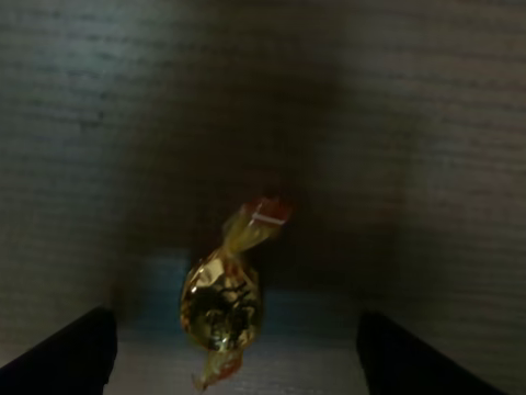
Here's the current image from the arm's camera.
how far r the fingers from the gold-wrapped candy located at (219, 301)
0.016m in a straight line.

